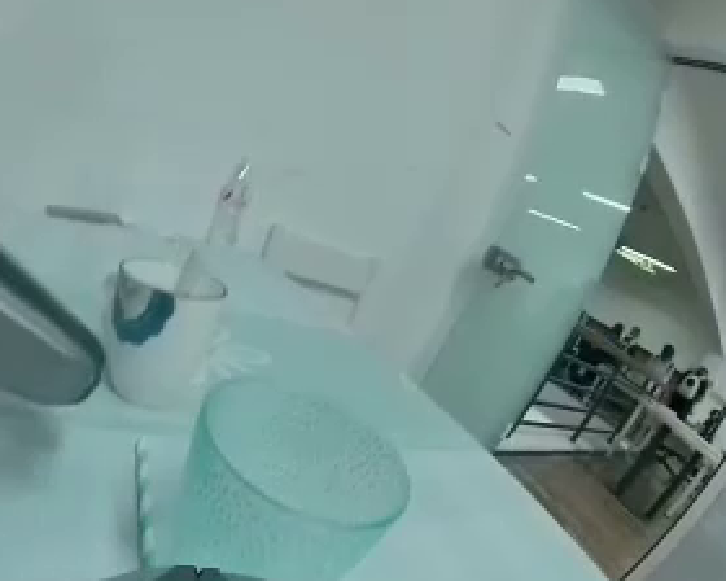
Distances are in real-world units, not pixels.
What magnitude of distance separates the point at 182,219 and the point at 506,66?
1098mm

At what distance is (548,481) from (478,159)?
2391mm

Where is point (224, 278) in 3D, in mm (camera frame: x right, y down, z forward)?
(-232, -25, 651)

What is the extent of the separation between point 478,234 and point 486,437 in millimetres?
1013

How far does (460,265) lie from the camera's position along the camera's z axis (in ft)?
4.694

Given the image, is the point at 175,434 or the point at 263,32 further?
the point at 263,32

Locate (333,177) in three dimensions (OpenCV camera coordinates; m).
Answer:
(-0.068, -0.296, 1.063)

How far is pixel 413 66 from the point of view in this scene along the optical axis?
1085 mm

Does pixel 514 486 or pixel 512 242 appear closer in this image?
pixel 514 486

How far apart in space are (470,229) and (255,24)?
0.894 metres

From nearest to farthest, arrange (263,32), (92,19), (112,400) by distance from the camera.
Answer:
(112,400)
(92,19)
(263,32)

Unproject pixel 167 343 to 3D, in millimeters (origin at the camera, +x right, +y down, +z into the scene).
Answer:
(-117, 30, 218)

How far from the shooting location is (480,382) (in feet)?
5.356

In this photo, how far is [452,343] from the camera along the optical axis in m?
1.414

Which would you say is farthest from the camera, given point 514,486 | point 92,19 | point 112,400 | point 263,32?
point 263,32

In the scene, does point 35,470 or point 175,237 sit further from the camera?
point 175,237

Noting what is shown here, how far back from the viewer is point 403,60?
3.491ft

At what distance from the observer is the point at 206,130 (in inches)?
33.38

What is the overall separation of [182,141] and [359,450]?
0.874 metres

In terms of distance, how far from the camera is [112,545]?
0.136m

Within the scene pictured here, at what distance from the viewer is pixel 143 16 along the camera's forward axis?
0.694 m

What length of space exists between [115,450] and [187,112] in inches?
32.78

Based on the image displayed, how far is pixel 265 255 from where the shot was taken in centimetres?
102.1
